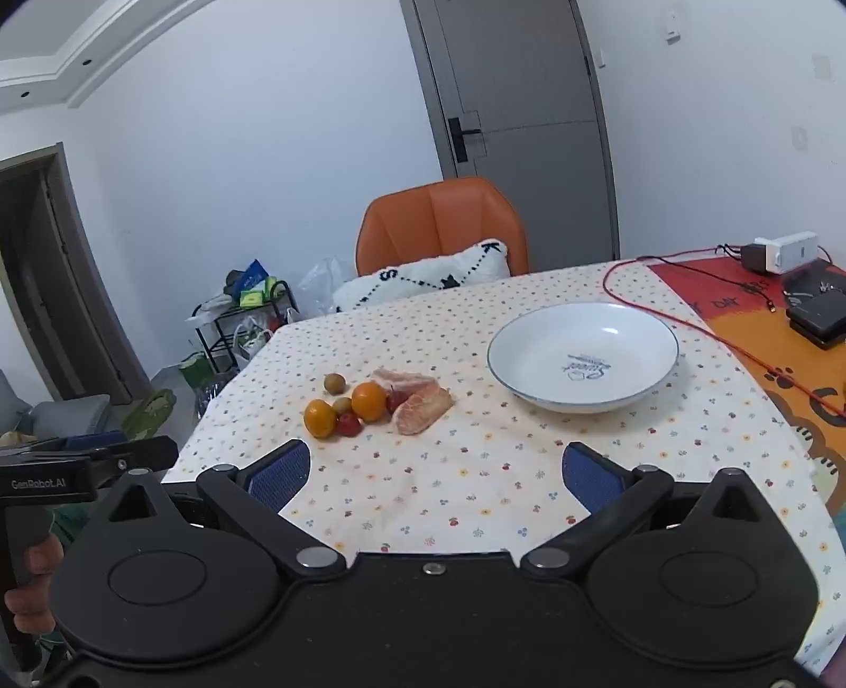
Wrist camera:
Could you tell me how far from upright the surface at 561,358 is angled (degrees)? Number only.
87

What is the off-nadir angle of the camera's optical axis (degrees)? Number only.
64

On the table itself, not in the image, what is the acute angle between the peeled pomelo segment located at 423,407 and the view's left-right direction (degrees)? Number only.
41

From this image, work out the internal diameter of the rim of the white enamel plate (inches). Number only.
7.6

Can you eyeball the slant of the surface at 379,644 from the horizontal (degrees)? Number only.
23

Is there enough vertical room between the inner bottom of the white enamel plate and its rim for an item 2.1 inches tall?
no

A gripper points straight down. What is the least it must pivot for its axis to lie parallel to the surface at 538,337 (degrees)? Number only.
50

